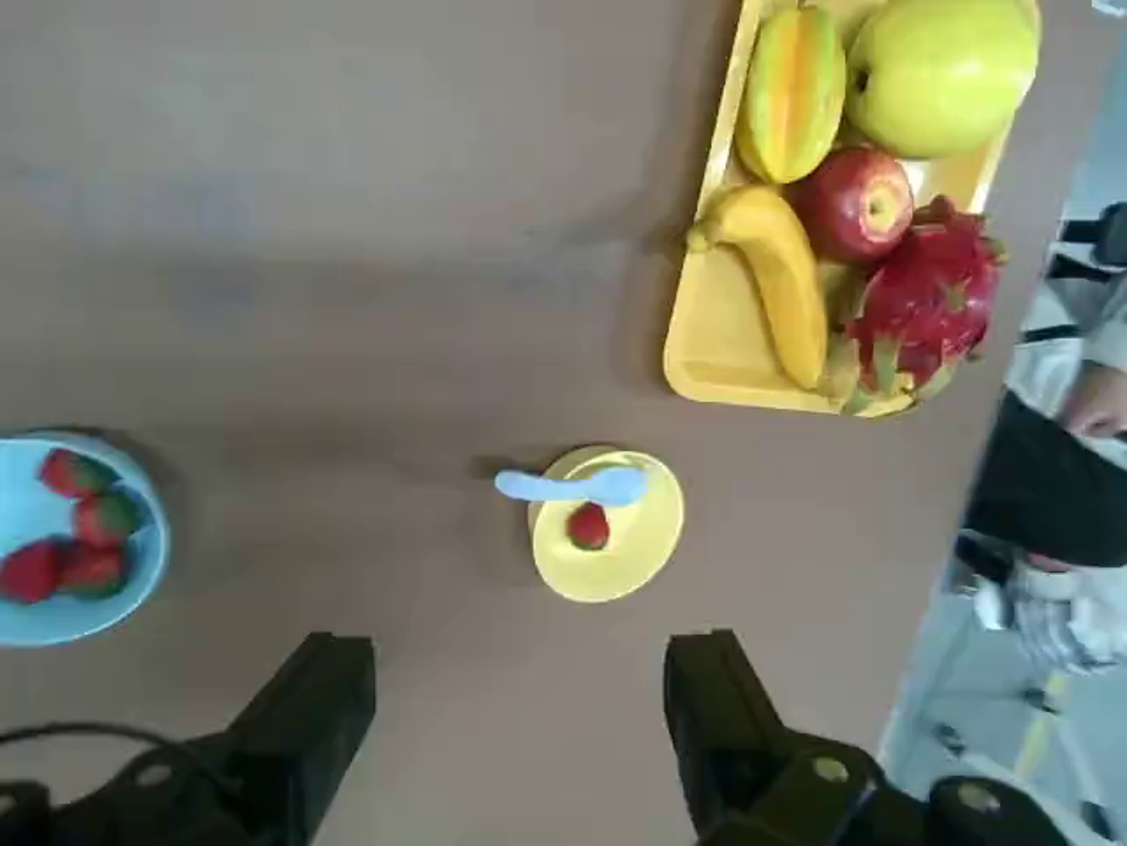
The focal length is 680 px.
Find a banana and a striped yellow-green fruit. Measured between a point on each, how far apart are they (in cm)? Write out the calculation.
Banana: at (752, 219), depth: about 43.6 cm
Striped yellow-green fruit: at (788, 124), depth: about 43.3 cm
Gap across the image: about 6.4 cm
Depth gap = 43.6 - 43.3 = 0.3 cm
Distance = sqrt(gap across the image^2 + depth gap^2) = sqrt(6.4^2 + 0.3^2) = 6.4 cm
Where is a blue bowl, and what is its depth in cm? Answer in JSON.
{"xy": [32, 512], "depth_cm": 37.7}
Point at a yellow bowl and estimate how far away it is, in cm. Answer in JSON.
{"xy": [608, 573], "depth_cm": 51.8}
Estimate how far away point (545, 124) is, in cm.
42.7
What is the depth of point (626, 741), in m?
0.63
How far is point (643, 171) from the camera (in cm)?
46.2
